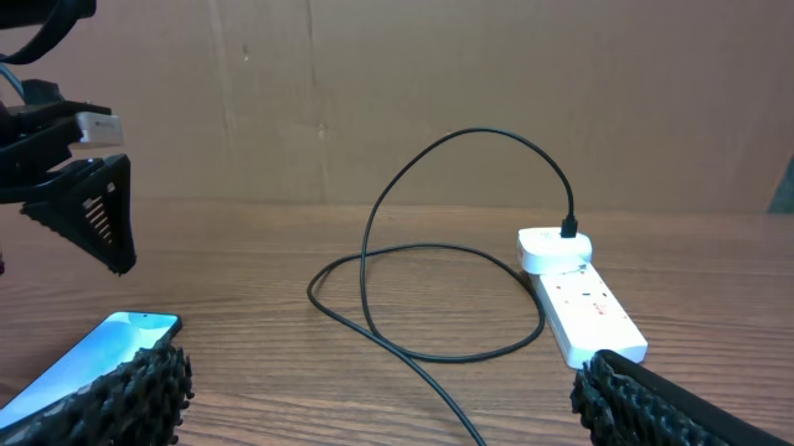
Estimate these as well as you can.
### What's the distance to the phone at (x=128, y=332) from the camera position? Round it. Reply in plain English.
The z-distance from the camera to the phone at (x=128, y=332) is 36 cm.

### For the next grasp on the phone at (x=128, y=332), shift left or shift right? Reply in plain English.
With respect to the fingers, the phone at (x=128, y=332) is located on the left.

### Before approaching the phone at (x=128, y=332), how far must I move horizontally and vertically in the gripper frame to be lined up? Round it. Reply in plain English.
To center the phone at (x=128, y=332) on the tool axis, the gripper moves 24 cm left and 17 cm down.

